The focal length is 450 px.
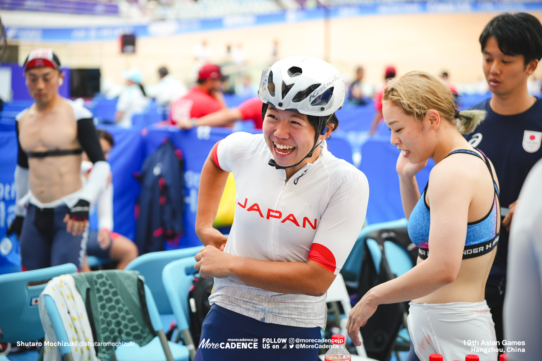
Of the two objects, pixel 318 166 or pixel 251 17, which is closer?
pixel 318 166

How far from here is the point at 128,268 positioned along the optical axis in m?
2.92

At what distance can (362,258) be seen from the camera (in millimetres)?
3174

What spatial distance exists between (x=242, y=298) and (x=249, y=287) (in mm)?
47

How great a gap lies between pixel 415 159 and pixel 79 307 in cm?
178

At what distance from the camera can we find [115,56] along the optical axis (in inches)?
1056

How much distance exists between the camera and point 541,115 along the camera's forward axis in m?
2.20

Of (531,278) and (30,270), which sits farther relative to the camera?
(30,270)

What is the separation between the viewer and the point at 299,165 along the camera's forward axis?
1.58 meters

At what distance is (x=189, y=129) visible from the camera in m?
4.61

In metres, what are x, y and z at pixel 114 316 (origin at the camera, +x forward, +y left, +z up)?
(2.41, 0.84, -0.74)

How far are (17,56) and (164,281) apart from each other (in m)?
19.4

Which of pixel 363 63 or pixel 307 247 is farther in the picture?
pixel 363 63

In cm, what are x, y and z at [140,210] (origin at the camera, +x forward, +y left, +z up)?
(472, 137, -31)

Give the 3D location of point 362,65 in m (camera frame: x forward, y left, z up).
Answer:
(24.30, -4.94, 6.26)

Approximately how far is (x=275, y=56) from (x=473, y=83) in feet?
31.7

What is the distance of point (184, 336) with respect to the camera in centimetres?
248

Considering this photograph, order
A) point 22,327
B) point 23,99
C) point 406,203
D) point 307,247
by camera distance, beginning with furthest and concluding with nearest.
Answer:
point 23,99 → point 22,327 → point 406,203 → point 307,247

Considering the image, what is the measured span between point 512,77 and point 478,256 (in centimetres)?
101

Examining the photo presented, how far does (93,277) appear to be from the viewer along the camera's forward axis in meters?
2.43

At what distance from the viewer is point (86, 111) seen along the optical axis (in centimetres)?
329

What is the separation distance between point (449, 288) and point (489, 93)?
15098 millimetres

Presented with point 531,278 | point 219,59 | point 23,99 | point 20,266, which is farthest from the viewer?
point 219,59
